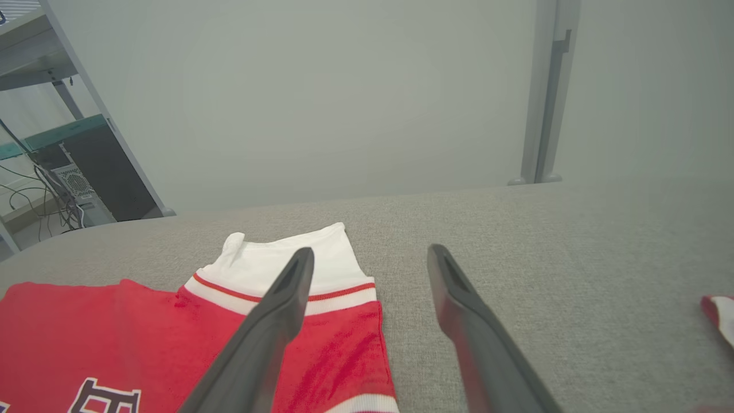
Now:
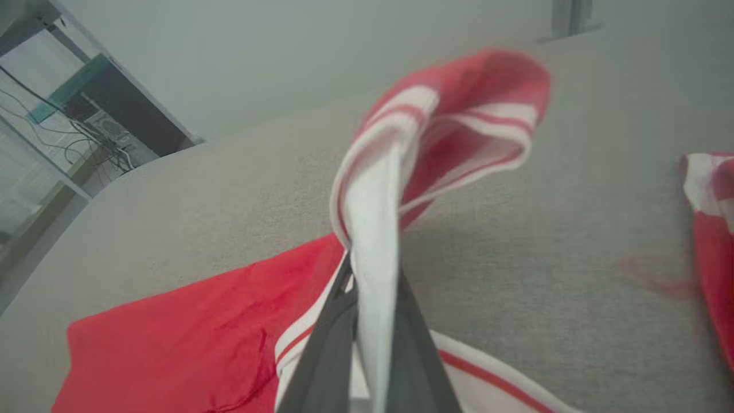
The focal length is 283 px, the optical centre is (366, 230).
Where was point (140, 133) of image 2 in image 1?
[106, 194]
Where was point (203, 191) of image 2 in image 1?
[166, 265]
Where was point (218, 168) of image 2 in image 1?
[191, 242]
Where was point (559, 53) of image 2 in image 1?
[550, 192]
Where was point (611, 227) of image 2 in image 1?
[660, 369]
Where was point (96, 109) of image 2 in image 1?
[69, 161]
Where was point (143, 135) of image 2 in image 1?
[108, 197]
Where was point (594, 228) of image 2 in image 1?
[642, 369]
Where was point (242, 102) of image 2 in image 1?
[230, 185]
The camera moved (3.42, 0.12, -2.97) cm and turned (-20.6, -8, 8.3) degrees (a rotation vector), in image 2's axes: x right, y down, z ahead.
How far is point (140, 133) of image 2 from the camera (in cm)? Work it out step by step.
Same point in image 1: (106, 194)
Lens distortion: small
With the camera's turn undone = (106, 194) rotated by (20.6, 8, -8.3) degrees = (143, 128)
Parallax in y = 128 - 133 = -5 px, too small to triangulate
Depth by eye ≈ 117.4 cm
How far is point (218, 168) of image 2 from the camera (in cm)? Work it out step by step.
Same point in image 1: (191, 242)
Lens distortion: small
With the camera's turn undone = (191, 242) rotated by (20.6, 8, -8.3) degrees = (233, 162)
Parallax in x = 233 - 218 = 15 px
Pixels from centre = 233 - 366 = -133 px
Depth = (focal length · move right - pixels from centre · move ahead) / parallax = (283 · 3.42 - (-133) · (-2.97)) / 15 = (967.86 - 395.01) / 15 = 572.85 / 15 = 38.2 cm
